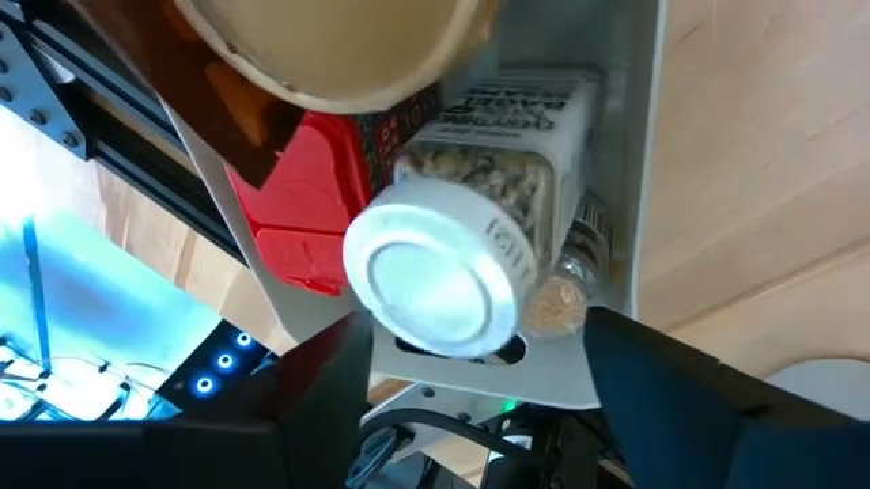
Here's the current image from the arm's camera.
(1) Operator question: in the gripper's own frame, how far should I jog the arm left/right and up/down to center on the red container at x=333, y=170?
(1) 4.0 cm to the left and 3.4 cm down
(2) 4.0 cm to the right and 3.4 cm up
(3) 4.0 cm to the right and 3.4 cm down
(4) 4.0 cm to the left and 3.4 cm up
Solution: 4
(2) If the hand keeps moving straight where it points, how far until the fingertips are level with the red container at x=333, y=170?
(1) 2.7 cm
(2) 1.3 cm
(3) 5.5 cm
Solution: 1
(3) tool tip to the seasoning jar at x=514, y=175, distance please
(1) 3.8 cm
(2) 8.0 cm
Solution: 1
